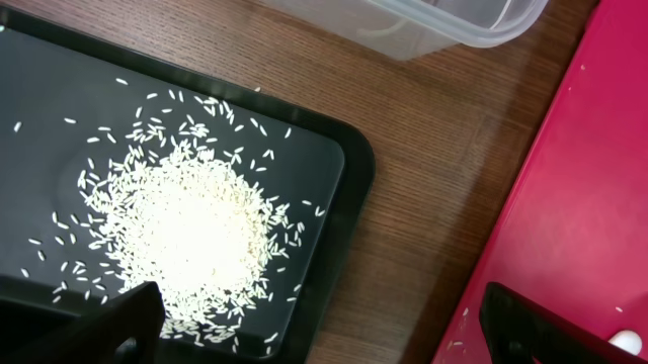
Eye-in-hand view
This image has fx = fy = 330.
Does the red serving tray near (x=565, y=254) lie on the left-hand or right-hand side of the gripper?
Right.
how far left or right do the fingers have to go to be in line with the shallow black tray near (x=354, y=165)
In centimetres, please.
2.0 centimetres right.
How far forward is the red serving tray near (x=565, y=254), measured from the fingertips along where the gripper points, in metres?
0.124 metres.
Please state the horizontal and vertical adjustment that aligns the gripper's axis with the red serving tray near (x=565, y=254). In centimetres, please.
18.0 centimetres right / 8.2 centimetres down.
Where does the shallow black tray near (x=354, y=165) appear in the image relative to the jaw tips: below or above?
Above.
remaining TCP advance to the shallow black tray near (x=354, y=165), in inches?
5.0 inches.
